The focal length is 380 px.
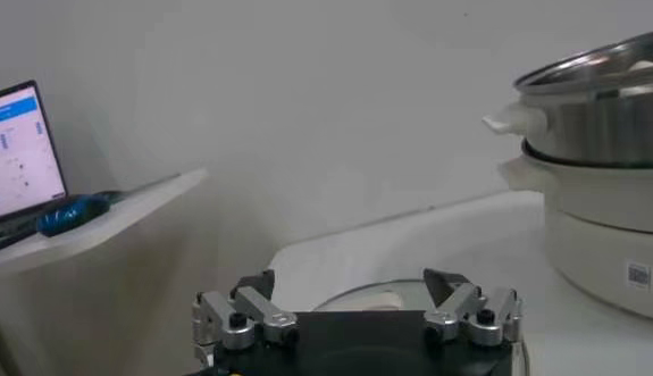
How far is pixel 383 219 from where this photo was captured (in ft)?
2.434

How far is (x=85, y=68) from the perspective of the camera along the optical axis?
30.16 inches

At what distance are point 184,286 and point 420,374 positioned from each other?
2.704 ft

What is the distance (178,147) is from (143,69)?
0.540 feet

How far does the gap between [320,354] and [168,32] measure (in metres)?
0.742

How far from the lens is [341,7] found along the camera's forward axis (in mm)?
658

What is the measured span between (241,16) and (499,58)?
46.4 centimetres

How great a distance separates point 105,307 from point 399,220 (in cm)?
74.4

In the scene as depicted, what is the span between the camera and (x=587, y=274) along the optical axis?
0.344 metres

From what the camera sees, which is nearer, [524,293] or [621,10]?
[524,293]

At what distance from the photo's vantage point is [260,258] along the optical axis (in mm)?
806

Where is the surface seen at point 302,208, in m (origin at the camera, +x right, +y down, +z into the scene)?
(-0.049, 0.042, 0.763)

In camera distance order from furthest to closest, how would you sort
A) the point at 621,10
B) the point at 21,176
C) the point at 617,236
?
1. the point at 21,176
2. the point at 621,10
3. the point at 617,236

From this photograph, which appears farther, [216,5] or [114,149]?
[114,149]

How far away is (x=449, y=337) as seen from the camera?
0.499 feet

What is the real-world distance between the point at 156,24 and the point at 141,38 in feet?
0.139

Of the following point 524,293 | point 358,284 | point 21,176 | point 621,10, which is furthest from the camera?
point 21,176

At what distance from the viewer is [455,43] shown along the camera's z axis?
2.108 feet

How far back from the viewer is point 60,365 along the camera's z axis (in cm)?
98.2

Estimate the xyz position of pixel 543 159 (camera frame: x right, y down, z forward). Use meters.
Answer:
(0.203, -0.026, 0.349)

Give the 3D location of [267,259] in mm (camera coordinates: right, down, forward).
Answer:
(-127, 154, 805)

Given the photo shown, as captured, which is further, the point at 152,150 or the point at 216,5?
the point at 152,150

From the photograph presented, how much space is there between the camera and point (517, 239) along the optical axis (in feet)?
1.682
